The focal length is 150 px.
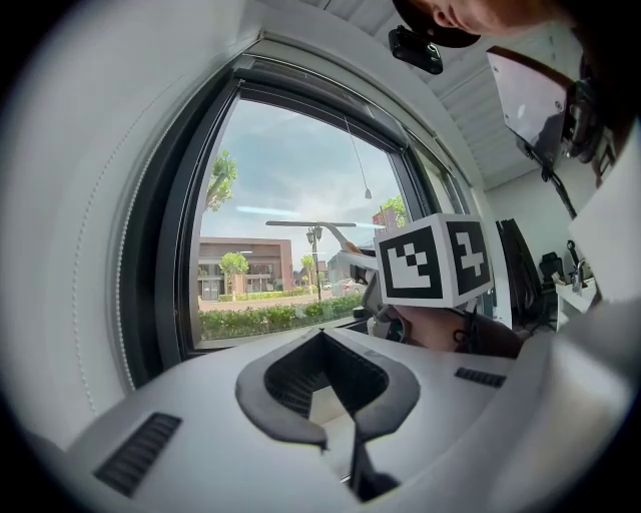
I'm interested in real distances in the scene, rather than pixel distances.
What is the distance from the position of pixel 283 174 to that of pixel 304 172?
6.9cm

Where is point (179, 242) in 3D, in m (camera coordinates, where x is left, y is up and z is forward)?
(0.207, 0.018, 0.175)

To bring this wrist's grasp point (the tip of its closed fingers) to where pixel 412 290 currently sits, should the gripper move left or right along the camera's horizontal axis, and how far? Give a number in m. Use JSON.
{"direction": "right", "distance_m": 0.059}

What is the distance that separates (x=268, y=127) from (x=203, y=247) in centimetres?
43.0

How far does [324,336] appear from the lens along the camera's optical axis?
0.096 meters

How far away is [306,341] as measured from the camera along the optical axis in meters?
0.085

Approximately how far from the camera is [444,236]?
7.8 centimetres

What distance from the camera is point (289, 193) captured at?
0.386 meters

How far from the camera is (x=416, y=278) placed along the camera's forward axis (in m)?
0.097

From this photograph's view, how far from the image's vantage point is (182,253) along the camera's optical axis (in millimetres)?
183

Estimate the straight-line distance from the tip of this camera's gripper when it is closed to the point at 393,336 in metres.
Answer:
0.099

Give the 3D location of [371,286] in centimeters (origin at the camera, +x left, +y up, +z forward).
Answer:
(-5.1, -3.1, 14.8)

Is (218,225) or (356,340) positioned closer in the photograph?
(356,340)

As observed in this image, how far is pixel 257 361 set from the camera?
6.1 cm

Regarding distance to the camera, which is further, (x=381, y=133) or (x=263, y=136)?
(x=381, y=133)

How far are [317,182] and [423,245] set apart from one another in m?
0.416

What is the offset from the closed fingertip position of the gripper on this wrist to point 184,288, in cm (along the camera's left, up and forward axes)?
(21.1, 0.4, 7.0)

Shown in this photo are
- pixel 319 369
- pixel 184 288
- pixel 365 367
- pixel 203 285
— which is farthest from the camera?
pixel 203 285

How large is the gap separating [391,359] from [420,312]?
8.9 centimetres

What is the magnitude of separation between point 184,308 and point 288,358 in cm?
21.3

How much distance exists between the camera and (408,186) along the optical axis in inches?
25.20

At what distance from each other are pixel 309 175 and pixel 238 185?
210mm

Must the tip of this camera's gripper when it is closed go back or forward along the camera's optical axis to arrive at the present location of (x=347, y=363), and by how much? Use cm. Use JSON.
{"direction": "back", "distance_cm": 3.4}

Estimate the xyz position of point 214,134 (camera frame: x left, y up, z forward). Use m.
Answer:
(0.233, 0.266, 0.240)

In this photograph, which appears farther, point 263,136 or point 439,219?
point 263,136

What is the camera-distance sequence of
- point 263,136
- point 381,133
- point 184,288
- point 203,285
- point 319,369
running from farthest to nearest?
point 381,133, point 263,136, point 203,285, point 184,288, point 319,369

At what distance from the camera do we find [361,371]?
2.62 inches
